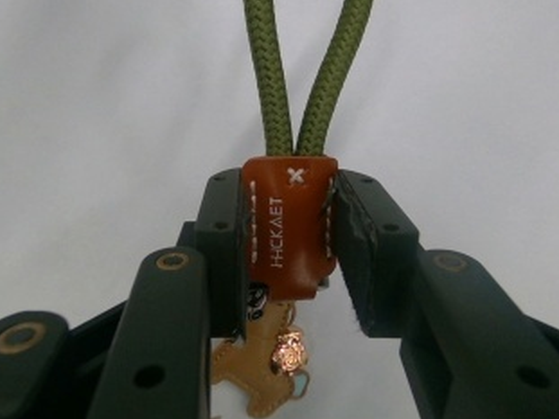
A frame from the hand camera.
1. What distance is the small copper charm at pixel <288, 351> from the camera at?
0.15 meters
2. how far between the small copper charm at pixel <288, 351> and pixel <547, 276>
0.12 meters
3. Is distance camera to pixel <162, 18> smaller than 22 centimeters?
yes
